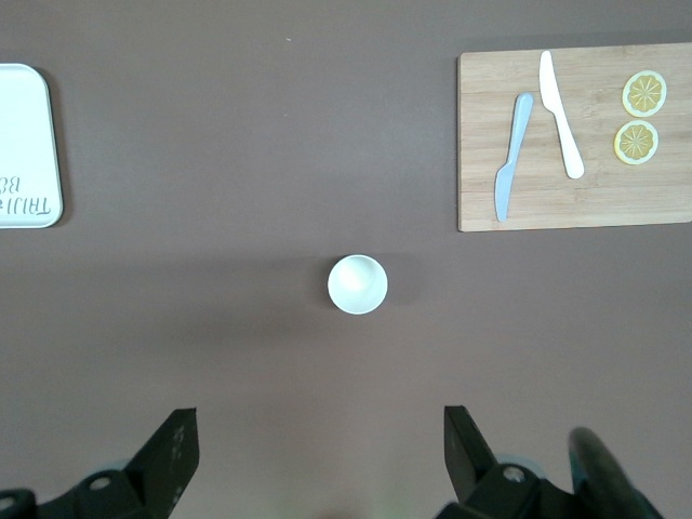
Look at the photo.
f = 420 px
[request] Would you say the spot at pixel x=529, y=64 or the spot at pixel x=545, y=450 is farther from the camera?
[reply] The farther one is the spot at pixel x=545, y=450.
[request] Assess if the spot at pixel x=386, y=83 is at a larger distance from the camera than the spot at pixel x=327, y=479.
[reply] no
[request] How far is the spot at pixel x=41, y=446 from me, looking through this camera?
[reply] It's 66.1 cm away.
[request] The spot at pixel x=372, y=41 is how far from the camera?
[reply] About 56.5 cm from the camera.
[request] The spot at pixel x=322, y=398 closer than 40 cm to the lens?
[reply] no
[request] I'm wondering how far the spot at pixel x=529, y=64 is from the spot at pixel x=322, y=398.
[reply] That's roughly 56.2 cm.
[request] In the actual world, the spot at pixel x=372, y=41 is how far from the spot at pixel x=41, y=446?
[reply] 79.6 cm
